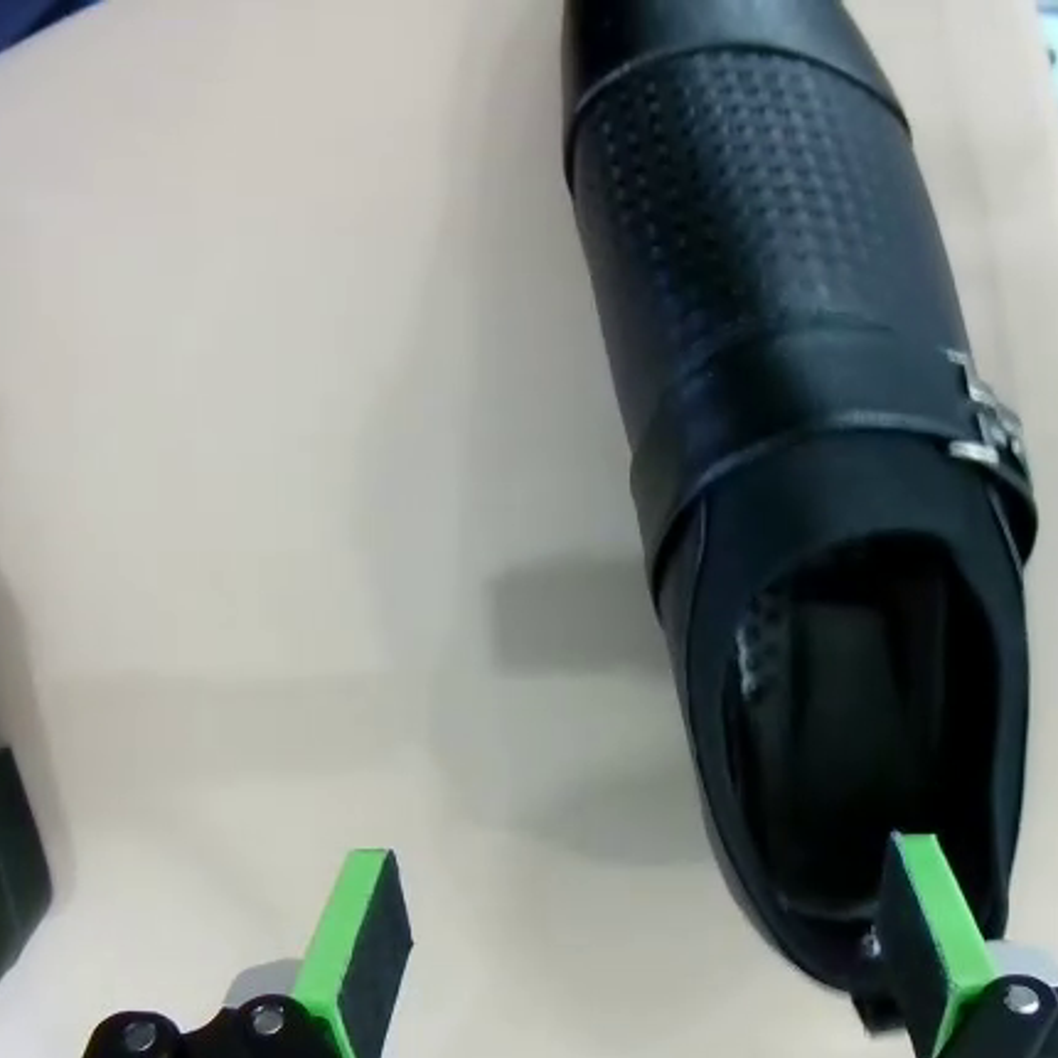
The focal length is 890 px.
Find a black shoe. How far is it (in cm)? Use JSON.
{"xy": [830, 478], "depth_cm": 13.4}
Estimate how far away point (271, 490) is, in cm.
22.9
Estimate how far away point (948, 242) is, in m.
0.212
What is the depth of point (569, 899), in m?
0.261
